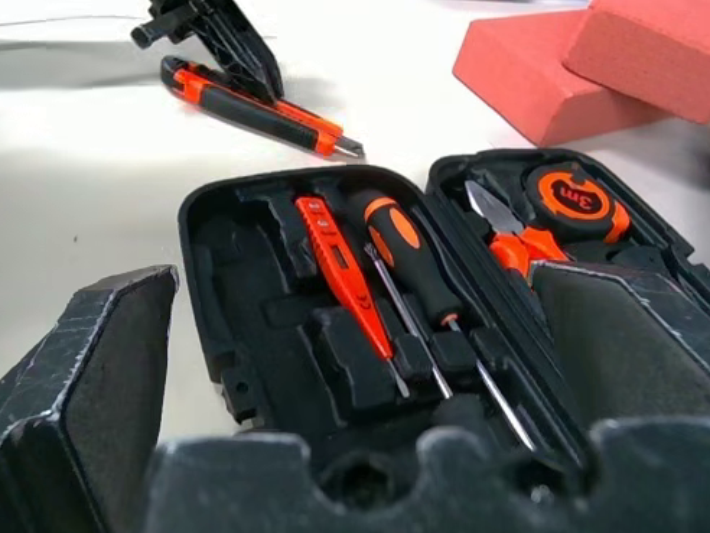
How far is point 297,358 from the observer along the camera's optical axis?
0.825 feet

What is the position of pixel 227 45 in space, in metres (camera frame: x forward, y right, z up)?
(0.354, -0.080, 0.140)

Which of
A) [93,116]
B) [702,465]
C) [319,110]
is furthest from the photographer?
[319,110]

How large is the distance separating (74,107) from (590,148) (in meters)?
0.38

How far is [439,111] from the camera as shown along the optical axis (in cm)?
45.3

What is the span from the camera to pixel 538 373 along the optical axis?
25.1 cm

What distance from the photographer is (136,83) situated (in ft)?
1.25

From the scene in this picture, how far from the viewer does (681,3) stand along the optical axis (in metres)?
0.43

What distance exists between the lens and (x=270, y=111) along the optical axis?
36.9 centimetres

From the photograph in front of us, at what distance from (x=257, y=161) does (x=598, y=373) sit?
30.1 cm

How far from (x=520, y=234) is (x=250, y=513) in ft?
0.97

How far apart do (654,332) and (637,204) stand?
0.32 metres

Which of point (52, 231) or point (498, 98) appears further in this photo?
point (498, 98)

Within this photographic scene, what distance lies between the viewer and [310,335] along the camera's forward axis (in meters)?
0.26

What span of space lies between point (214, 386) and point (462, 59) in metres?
0.36

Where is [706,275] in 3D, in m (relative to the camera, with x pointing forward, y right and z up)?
(0.318, 0.189, -0.005)

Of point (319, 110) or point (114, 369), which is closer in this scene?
point (114, 369)

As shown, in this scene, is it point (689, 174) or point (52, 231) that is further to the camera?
point (689, 174)

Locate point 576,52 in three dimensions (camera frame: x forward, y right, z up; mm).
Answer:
(408, 155, 150)

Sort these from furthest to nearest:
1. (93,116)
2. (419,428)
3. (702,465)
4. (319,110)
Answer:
(319,110)
(93,116)
(419,428)
(702,465)

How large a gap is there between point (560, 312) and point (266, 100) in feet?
1.03

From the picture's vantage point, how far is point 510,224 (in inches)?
12.80

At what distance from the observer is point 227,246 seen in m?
0.28
